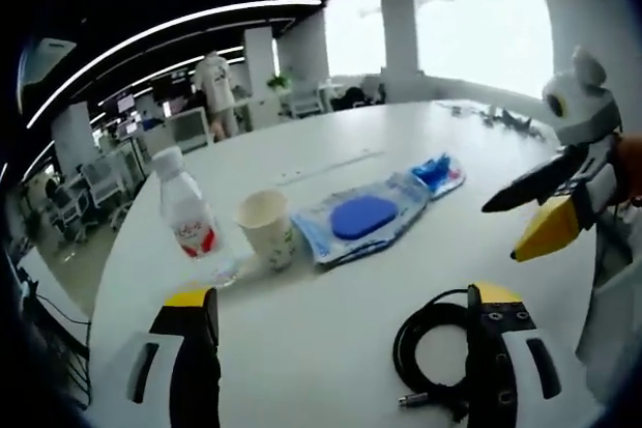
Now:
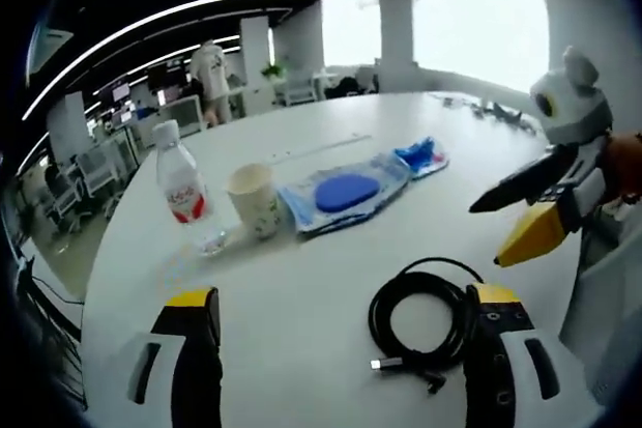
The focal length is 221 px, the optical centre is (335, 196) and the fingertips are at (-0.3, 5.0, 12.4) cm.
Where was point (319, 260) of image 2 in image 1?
[339, 293]
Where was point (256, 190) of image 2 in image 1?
[270, 223]
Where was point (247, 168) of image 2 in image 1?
[258, 195]
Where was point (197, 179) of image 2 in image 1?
[205, 212]
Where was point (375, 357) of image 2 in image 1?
[402, 394]
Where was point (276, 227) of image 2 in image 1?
[292, 257]
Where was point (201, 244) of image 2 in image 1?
[212, 276]
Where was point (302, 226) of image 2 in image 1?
[320, 257]
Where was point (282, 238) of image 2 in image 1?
[298, 269]
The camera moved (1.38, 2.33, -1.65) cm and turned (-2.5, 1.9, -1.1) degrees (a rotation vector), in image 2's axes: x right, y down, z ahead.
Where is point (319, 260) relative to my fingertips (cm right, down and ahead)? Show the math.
Match in image 1: (339, 293)
Lens distortion: too large to triangulate
Depth: about 24.8 cm
Right of the camera: about -1.9 cm
Down from the camera: about 7.4 cm
From the fingertips = (right, down, depth) - fingertips = (-1.9, 7.4, 24.8) - (-0.3, 5.0, 12.4) = (-1.6, 2.4, 12.4) cm
Between the fingers? no
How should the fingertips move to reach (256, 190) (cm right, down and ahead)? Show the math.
Match in image 1: (270, 223)
Lens distortion: too large to triangulate
Depth: about 23.3 cm
Right of the camera: about -8.8 cm
Down from the camera: about -0.7 cm
From the fingertips = (right, down, depth) - fingertips = (-8.8, -0.7, 23.3) - (-0.3, 5.0, 12.4) = (-8.5, -5.7, 10.9) cm
Between the fingers? no
